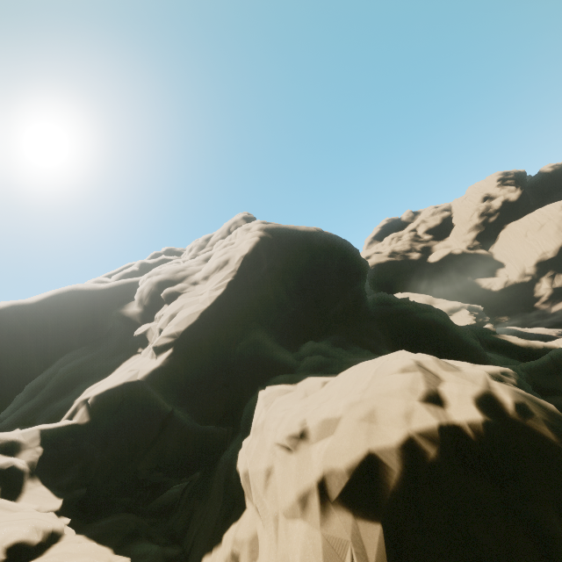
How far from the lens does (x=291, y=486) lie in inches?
246

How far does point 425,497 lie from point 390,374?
10.8 ft

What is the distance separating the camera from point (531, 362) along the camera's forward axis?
18.1 metres

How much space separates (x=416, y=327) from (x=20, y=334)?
31.4 meters

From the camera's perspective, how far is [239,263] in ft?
64.6

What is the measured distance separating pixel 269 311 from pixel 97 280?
1963cm

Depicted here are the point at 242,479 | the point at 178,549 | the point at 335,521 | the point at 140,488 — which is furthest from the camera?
the point at 140,488

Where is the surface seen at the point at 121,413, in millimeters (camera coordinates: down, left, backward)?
(5743, 6926, -12211)

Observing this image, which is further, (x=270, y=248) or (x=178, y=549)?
(x=270, y=248)

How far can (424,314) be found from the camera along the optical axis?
21.3 meters

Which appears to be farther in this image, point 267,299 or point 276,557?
point 267,299

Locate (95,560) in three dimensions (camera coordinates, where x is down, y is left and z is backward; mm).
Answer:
(6147, 4082, -6176)

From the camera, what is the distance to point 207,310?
1596cm

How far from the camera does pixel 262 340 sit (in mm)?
14586

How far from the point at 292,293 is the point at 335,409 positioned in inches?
512

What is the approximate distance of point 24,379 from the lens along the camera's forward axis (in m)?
22.6

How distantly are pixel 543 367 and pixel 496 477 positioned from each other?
16194 mm

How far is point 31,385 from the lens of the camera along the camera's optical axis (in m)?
17.4

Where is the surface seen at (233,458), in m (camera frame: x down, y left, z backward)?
(5.69, 1.53, -8.98)

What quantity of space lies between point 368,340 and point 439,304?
63981mm

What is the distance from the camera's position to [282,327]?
1873cm

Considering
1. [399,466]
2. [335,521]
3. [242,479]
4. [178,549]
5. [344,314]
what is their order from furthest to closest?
[344,314] > [178,549] > [242,479] > [399,466] > [335,521]

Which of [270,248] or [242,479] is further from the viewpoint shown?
[270,248]
